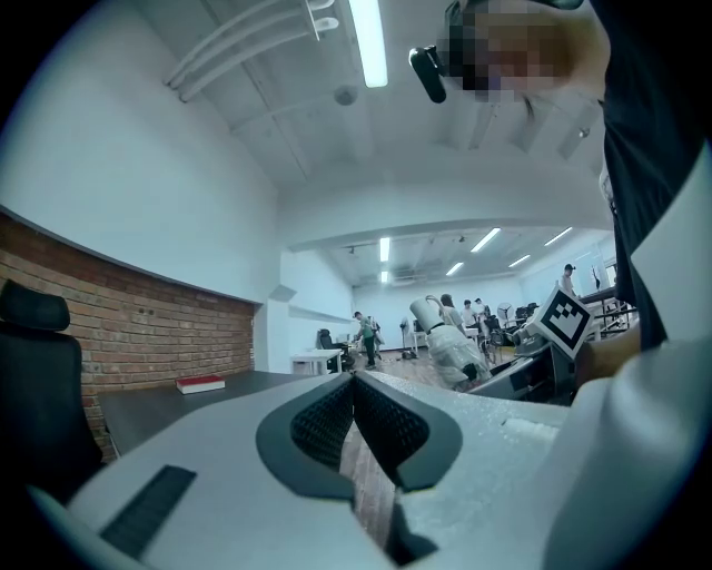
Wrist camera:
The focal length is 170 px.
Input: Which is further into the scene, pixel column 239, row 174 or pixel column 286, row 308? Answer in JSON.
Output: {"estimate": "pixel column 286, row 308"}
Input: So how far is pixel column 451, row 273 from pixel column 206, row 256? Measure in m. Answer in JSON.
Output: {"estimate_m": 6.6}
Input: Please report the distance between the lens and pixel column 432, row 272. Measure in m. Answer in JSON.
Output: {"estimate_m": 5.8}
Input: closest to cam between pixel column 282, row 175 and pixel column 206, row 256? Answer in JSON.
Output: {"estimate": "pixel column 206, row 256"}
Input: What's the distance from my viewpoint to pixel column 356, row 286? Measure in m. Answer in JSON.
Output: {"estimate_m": 6.4}
